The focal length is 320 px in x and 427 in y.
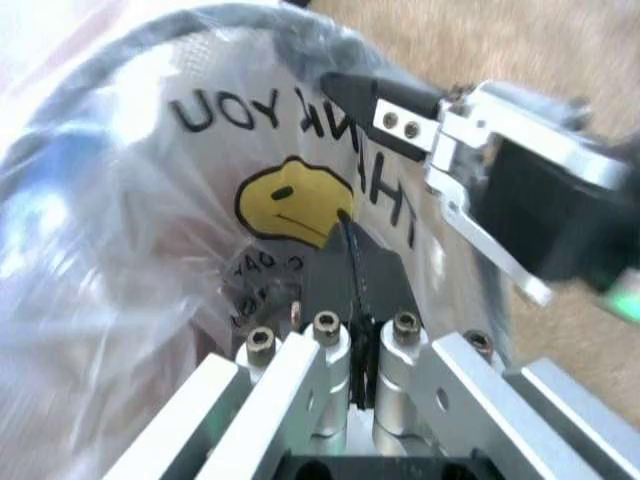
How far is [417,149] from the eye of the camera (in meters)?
0.16

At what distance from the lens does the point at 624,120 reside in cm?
54.5

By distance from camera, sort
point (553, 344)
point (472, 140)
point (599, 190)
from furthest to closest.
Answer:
1. point (553, 344)
2. point (472, 140)
3. point (599, 190)

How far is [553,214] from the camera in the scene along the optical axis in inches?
4.28

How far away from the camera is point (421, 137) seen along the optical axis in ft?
0.50

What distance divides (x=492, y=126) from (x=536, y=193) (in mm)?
26

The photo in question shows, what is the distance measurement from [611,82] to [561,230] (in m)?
0.66

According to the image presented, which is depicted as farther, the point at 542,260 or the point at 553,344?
the point at 553,344

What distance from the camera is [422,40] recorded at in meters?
0.58

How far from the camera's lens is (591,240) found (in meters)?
0.10

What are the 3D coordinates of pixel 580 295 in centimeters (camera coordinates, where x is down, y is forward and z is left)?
(5.9, 47.7, -39.1)

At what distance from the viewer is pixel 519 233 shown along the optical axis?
0.389 feet

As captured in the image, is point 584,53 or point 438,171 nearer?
point 438,171

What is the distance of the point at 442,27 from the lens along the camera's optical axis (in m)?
0.58

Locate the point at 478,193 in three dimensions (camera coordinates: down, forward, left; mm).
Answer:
(-15, 133, -66)

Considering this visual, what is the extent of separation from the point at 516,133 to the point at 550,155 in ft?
0.04

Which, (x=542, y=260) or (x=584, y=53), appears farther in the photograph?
(x=584, y=53)

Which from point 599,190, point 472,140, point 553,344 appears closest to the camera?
point 599,190

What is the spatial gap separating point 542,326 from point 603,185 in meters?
0.45

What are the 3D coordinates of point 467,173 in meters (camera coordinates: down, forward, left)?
(-0.022, 0.136, -0.063)

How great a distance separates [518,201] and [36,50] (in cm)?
36.4

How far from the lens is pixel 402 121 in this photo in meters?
0.16

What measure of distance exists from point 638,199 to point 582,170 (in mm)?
18
